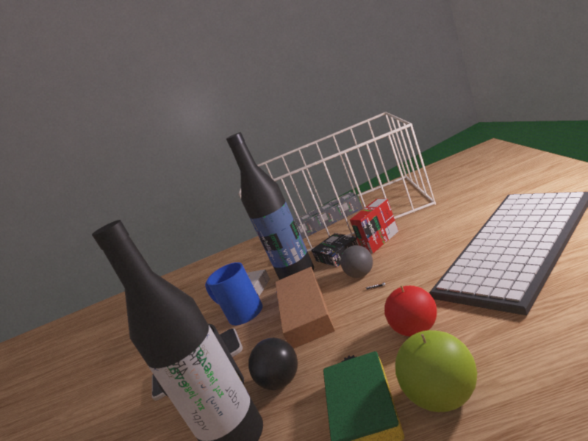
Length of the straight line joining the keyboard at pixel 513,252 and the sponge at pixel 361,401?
12.6 inches or so.
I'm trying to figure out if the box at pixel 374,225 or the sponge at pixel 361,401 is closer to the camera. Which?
Closer: the sponge
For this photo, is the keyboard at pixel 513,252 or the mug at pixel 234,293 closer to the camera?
The keyboard.
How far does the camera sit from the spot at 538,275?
Depth: 20.8 inches.
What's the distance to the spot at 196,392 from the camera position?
Maybe 17.2 inches.
